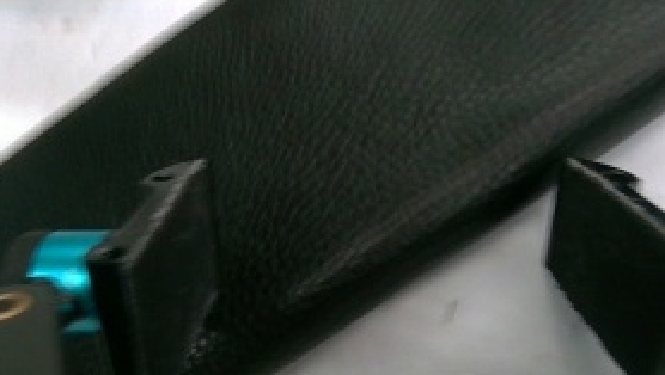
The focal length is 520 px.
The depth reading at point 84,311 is 7 centimetres.
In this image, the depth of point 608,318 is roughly 8 centimetres.
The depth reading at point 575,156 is 10 centimetres.
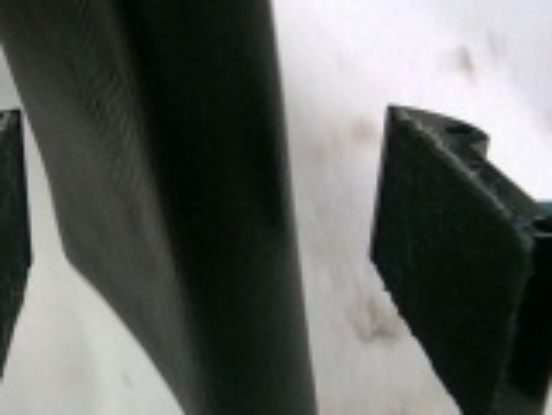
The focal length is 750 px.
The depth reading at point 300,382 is 14 centimetres.
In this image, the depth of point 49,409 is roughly 20 centimetres.
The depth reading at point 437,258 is 10 centimetres.
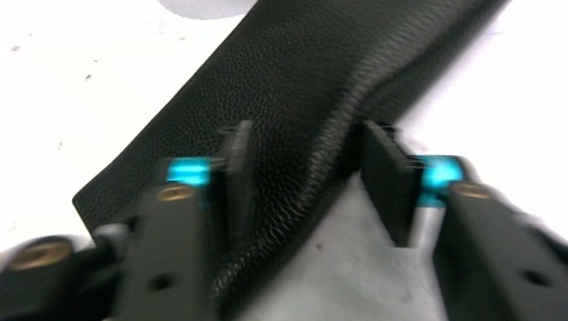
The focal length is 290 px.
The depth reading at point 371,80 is 9 centimetres.
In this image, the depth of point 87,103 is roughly 19 centimetres.
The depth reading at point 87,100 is 19 centimetres.
